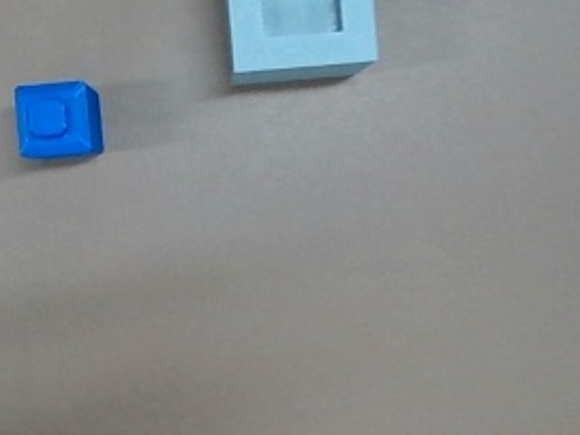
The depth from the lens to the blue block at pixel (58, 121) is 20 in.
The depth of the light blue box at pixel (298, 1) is 20 in.
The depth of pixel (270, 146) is 23 in.
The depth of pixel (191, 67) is 23 in.
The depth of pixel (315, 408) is 24 in.
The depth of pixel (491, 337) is 24 in.
